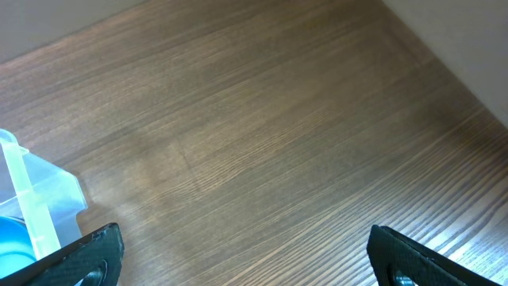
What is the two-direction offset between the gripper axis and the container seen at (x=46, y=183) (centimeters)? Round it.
Move the gripper 25 centimeters to the left and 10 centimeters down.
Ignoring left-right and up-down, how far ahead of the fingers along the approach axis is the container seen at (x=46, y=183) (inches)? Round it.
About 7 inches.
